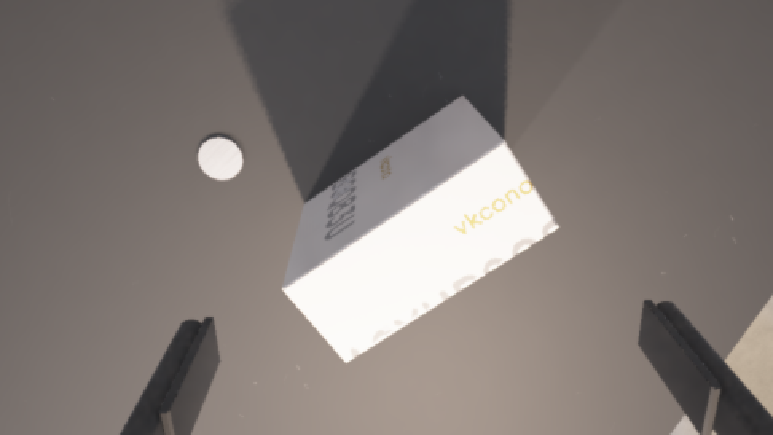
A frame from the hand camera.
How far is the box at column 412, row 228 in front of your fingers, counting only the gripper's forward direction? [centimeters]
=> 5.2 cm
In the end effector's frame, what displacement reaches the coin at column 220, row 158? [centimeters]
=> left: 8.3 cm, up: 0.6 cm, forward: 13.5 cm
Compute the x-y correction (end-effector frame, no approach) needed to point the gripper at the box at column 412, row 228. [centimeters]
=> left: 0.2 cm, up: 0.6 cm
